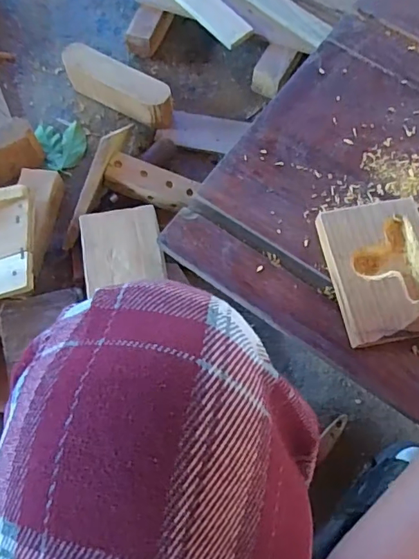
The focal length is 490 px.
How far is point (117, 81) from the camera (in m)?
0.755
